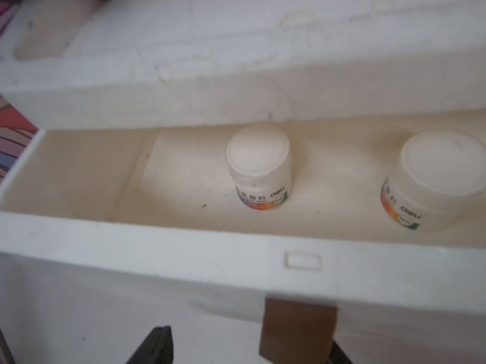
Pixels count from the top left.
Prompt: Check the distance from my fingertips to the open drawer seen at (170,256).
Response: 4.5 cm

